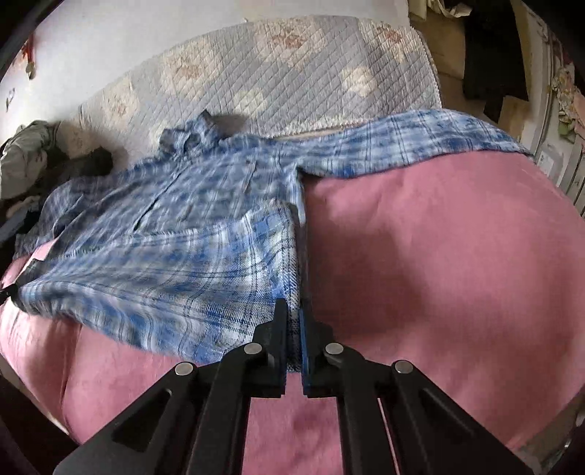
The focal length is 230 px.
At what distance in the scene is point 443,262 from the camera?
162 mm

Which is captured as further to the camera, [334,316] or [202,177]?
[202,177]

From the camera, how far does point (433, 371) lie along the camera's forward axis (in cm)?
10.8

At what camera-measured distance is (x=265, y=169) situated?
362 mm

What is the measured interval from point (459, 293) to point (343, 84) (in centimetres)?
57.3

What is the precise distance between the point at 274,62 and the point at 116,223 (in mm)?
547

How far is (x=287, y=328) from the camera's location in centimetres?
9.9

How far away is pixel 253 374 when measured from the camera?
0.228ft

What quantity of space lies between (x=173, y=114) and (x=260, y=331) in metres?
0.69

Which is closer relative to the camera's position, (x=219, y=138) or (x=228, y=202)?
(x=228, y=202)

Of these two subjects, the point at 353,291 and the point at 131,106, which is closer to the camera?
the point at 353,291

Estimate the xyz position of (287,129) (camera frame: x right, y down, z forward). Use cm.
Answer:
(-1.2, -29.3, 52.0)

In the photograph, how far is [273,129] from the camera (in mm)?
525

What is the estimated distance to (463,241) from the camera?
0.16 m

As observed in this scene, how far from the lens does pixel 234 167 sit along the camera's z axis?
39.1 centimetres

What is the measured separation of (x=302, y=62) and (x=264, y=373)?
26.06 inches

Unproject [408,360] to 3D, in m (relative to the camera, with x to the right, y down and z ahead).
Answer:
(0.077, 0.076, 0.121)

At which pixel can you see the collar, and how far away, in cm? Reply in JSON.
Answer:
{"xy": [190, 135], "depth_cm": 51.1}
